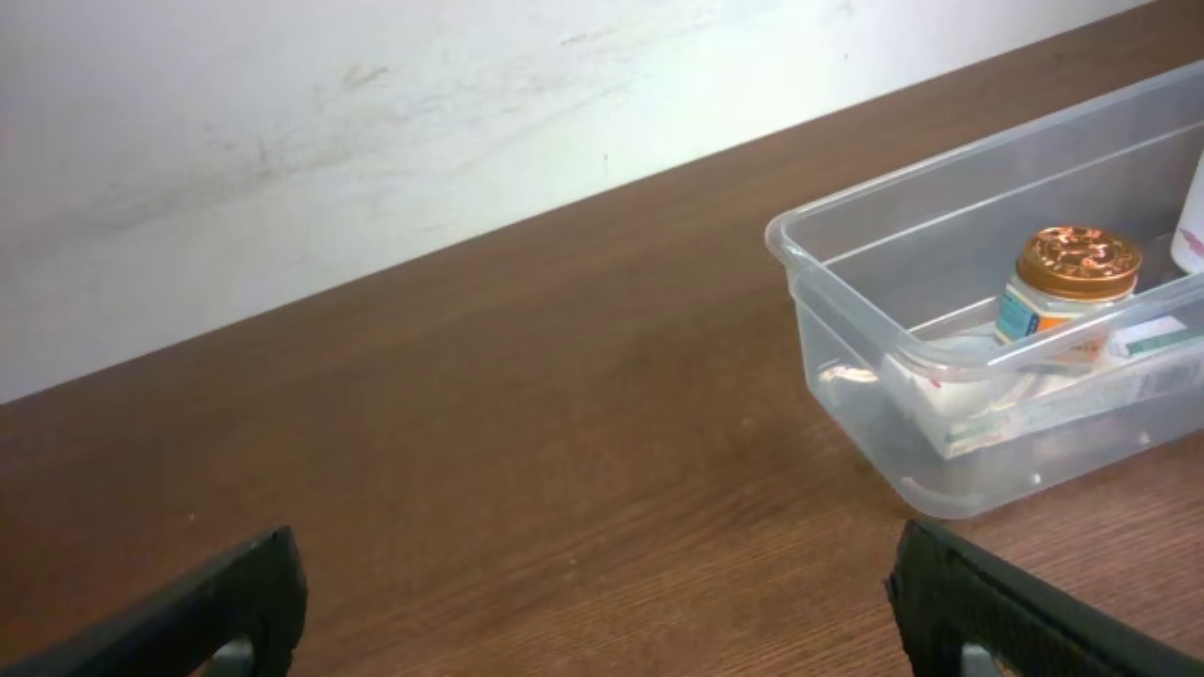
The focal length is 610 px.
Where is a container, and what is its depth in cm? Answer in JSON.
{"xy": [896, 251], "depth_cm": 31.5}
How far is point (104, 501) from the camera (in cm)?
41.8
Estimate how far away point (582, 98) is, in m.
0.58
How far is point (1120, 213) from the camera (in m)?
0.34
